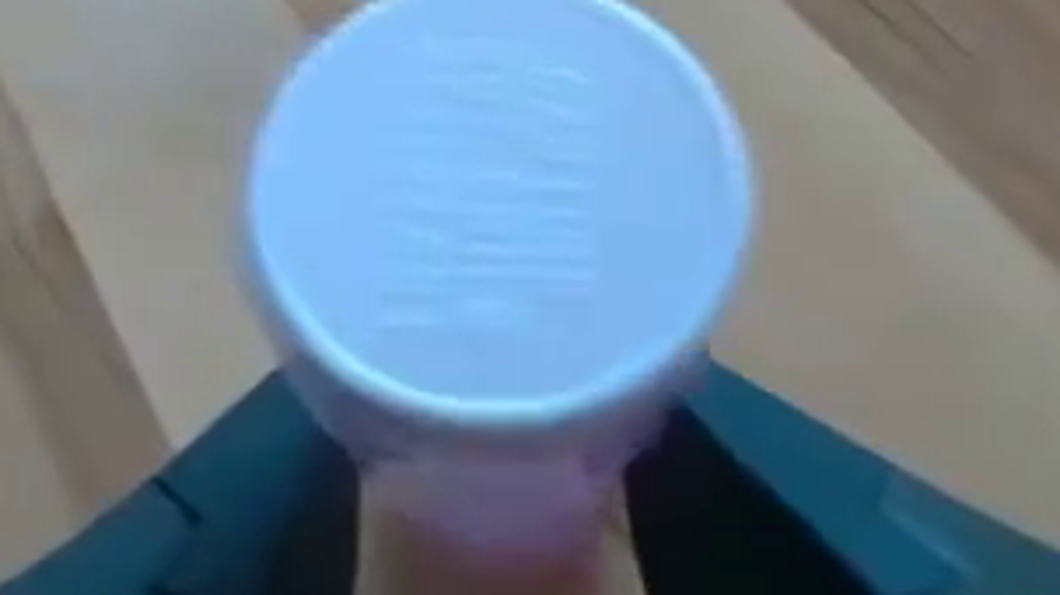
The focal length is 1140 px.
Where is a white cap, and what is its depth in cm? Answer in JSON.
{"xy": [502, 176], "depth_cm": 6.3}
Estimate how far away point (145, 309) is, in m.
0.13
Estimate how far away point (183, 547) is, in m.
0.07
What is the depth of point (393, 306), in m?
0.06
